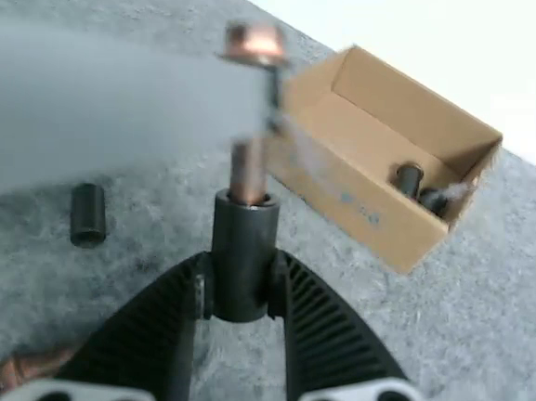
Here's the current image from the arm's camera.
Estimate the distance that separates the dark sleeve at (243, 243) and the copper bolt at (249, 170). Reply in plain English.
The distance is about 19 mm.
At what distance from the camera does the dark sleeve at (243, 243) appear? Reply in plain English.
It's 107 mm away.
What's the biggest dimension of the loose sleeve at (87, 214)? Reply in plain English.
About 38 mm.
